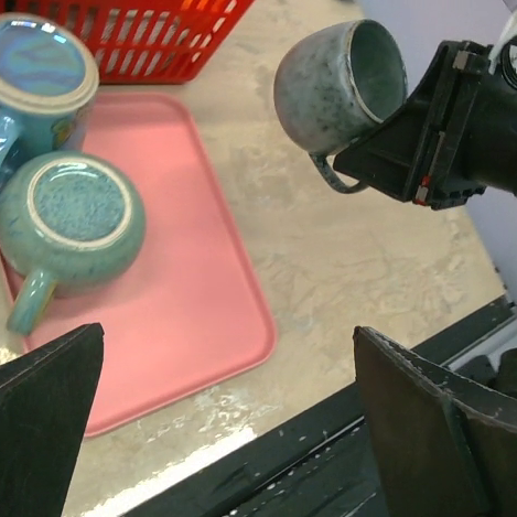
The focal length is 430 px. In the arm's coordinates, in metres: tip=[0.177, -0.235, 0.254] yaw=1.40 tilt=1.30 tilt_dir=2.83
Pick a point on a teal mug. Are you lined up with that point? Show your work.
Teal mug: at (67, 215)
Going straight down, the gripper lands at: (107, 408)
Gap right in the image ~ -0.056 m
Gap up in the image ~ 0.115 m
Image right, in the arm's axes = (cos(yaw), sin(yaw)) = (cos(1.40), sin(1.40)) = (0.170, 0.985)
Image up, in the arm's axes = (-sin(yaw), cos(yaw)) = (-0.985, 0.170)
Move = gap right * image right + gap up * image up = -0.056 * (0.170, 0.985) + 0.115 * (-0.985, 0.170) = (-0.123, -0.036) m
Goal = tip + move = (0.177, -0.235) + (-0.123, -0.036) = (0.054, -0.271) m
Length of the move = sqrt((-0.123)**2 + (-0.036)**2) = 0.128 m
Lined up (within 0.02 m)? 0.128 >= 0.02, so no
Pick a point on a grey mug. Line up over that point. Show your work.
Grey mug: at (337, 72)
Going straight down, the gripper lands at: (107, 408)
Gap right in the image ~ 0.095 m
Gap up in the image ~ 0.212 m
Image right, in the arm's axes = (cos(yaw), sin(yaw)) = (cos(1.40), sin(1.40)) = (0.170, 0.985)
Image up, in the arm's axes = (-sin(yaw), cos(yaw)) = (-0.985, 0.170)
Move = gap right * image right + gap up * image up = 0.095 * (0.170, 0.985) + 0.212 * (-0.985, 0.170) = (-0.193, 0.130) m
Goal = tip + move = (0.177, -0.235) + (-0.193, 0.130) = (-0.016, -0.105) m
Length of the move = sqrt((-0.193)**2 + 0.130**2) = 0.233 m
Lined up before the move (within 0.02 m)? 0.233 >= 0.02, so no
